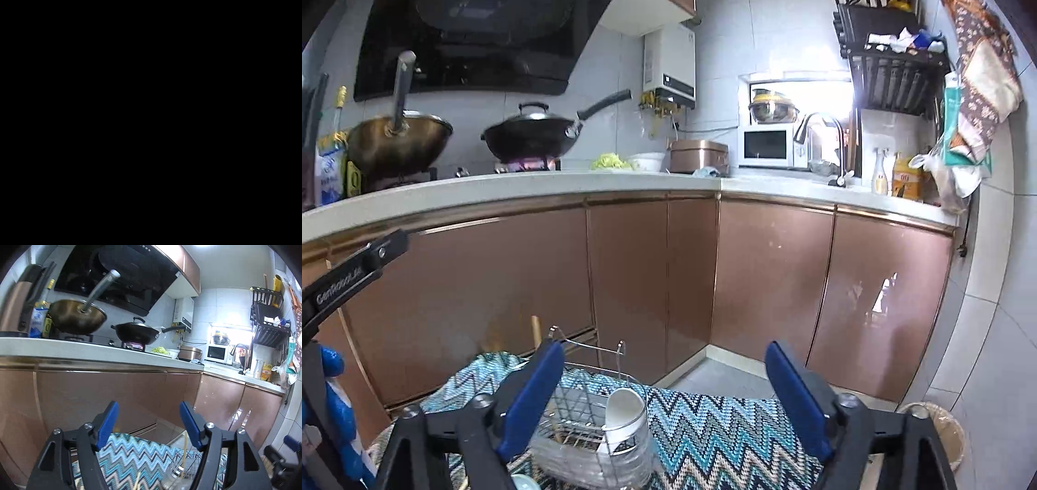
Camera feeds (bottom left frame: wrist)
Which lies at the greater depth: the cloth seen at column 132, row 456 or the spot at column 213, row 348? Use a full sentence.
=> Between the cloth seen at column 132, row 456 and the spot at column 213, row 348, the object deeper in the scene is the spot at column 213, row 348.
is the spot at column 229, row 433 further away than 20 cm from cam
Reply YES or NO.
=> NO
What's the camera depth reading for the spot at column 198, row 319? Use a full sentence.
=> The spot at column 198, row 319 lies at roughly 157.7 cm from the camera.
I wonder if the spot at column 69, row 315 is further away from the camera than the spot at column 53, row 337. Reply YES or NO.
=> NO
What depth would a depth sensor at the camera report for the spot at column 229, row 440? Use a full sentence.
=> Along the camera's viewing axis, the spot at column 229, row 440 is 6.5 cm out.
